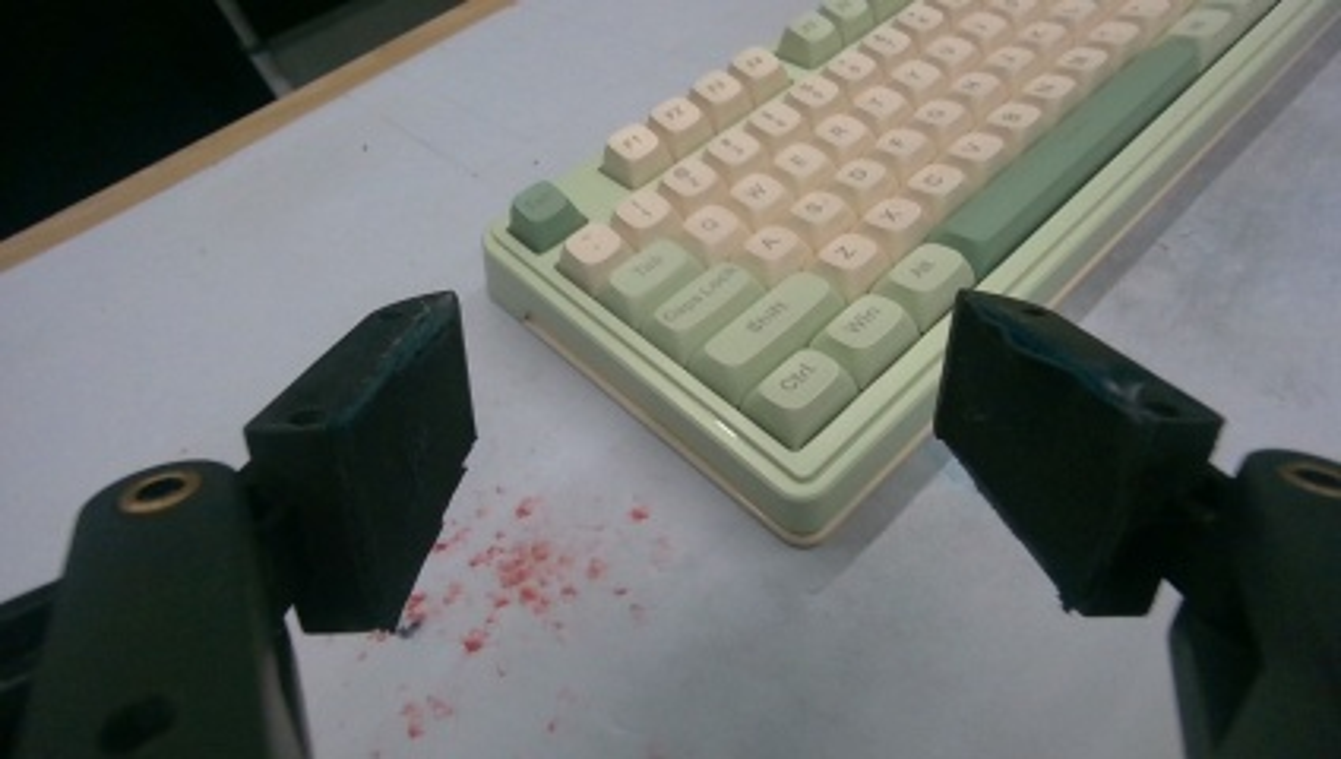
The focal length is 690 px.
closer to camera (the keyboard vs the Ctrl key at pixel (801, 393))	the Ctrl key
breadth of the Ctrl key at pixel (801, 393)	0.8 inches
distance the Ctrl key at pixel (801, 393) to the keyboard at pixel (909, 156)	3.6 inches
